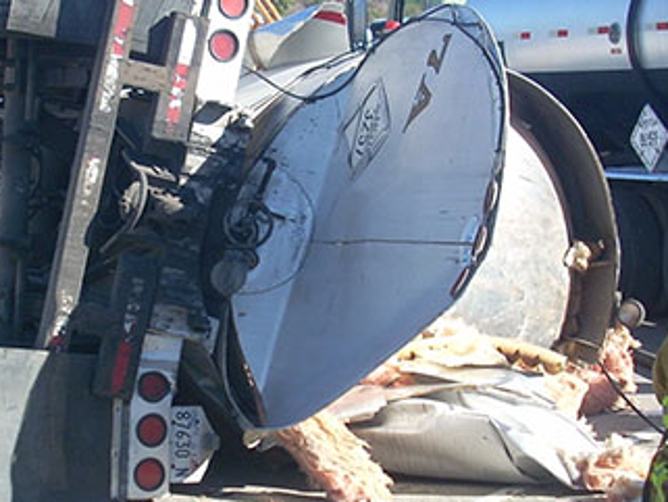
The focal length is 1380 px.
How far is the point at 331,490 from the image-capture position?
245 inches

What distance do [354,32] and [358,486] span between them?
14.4 ft

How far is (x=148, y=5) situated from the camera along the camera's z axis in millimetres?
5862

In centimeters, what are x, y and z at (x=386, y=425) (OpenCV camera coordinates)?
(24, 82, 660)

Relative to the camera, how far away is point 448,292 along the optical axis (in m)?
5.48

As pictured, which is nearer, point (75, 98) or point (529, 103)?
point (75, 98)

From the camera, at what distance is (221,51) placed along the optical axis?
20.1 ft

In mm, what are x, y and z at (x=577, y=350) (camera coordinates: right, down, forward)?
(1294, 535, 7633)

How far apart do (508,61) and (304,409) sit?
8.08 m

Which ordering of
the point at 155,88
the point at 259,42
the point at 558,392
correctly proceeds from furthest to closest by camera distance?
the point at 259,42, the point at 558,392, the point at 155,88

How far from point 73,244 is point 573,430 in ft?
8.32

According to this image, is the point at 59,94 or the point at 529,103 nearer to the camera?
the point at 59,94

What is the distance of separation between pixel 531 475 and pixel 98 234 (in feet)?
7.45

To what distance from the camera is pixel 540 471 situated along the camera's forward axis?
6465 millimetres

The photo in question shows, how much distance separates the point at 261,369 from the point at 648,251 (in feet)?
20.5

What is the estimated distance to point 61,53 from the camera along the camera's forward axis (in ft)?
20.0

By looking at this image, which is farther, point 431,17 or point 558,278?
point 558,278

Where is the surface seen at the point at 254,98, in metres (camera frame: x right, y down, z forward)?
(-0.42, -0.80, 7.23)

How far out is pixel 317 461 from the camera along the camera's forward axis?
6244 mm

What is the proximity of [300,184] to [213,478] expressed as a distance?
1497 millimetres

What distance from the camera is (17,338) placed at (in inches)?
237

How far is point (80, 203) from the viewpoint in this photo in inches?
228

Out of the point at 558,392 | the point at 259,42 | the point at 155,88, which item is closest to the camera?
the point at 155,88
